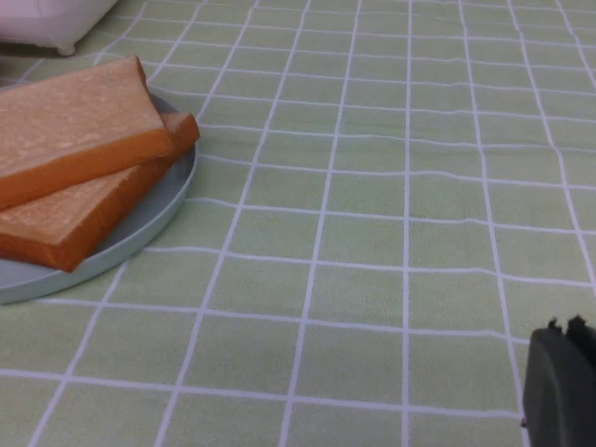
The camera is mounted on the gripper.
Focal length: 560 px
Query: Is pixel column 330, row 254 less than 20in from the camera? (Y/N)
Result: Y
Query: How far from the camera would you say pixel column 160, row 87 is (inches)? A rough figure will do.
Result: 17in
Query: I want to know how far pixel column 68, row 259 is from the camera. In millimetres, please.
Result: 257mm
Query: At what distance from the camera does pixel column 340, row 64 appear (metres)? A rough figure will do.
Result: 0.44m
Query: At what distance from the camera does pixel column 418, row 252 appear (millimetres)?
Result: 289mm
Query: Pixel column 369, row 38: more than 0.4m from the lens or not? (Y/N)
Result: Y
